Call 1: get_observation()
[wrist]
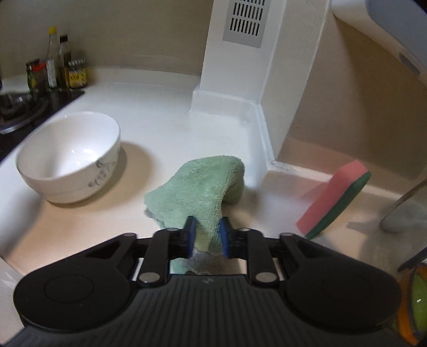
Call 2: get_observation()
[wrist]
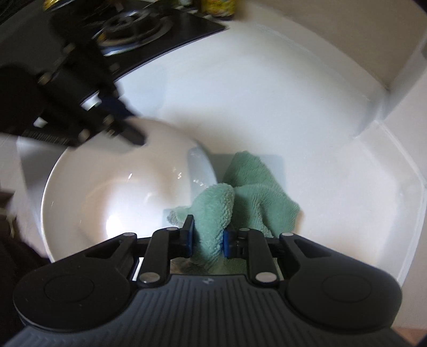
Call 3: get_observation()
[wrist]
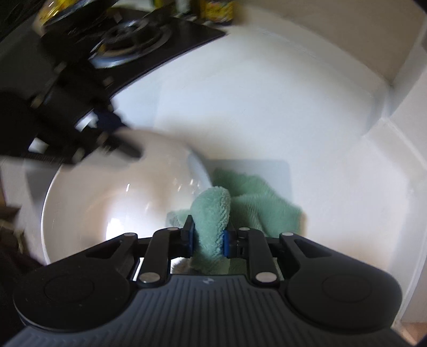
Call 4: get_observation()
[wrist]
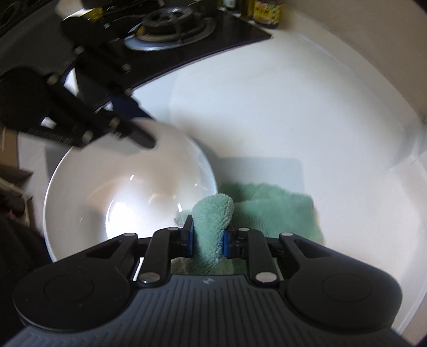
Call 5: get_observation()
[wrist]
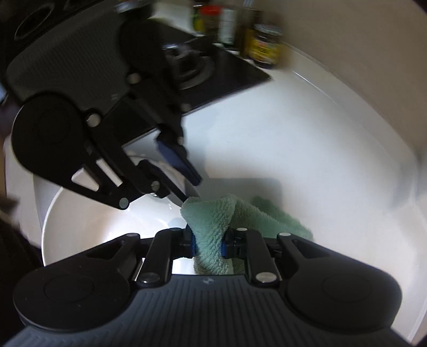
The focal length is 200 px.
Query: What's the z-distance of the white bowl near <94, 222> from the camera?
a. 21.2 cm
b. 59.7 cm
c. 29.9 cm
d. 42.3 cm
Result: a
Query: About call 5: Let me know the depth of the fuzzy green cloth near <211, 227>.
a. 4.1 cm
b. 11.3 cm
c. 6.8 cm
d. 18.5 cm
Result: b
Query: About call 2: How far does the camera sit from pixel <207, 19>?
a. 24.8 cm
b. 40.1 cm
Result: b
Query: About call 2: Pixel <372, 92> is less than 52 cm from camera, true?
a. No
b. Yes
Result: b
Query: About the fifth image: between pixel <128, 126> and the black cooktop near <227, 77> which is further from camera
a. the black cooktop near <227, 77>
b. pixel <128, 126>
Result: a
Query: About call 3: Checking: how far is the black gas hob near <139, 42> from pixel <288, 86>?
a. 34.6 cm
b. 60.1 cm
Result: a
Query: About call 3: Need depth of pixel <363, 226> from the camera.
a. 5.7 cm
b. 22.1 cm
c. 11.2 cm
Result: b
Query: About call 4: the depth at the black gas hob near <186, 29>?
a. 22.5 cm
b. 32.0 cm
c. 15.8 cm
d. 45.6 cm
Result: b
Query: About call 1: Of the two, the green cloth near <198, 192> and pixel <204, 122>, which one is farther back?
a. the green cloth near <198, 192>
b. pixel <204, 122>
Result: b
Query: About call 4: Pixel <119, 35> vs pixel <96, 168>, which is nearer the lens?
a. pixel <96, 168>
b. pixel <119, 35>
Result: a
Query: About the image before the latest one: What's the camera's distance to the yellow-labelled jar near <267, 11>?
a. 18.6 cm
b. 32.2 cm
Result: b
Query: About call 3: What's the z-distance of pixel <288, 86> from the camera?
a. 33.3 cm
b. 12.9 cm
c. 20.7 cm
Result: a
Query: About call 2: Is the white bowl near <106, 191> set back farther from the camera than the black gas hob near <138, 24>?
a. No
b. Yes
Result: a
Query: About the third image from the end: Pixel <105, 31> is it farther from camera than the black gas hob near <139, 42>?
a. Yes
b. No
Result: a
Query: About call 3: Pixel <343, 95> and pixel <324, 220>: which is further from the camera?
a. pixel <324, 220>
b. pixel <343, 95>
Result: b
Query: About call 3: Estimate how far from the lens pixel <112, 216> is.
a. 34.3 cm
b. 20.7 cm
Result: b
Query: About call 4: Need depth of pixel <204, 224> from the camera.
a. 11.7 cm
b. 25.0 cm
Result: a
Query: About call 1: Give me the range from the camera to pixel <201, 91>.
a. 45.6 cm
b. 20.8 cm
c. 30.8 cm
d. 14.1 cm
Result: a
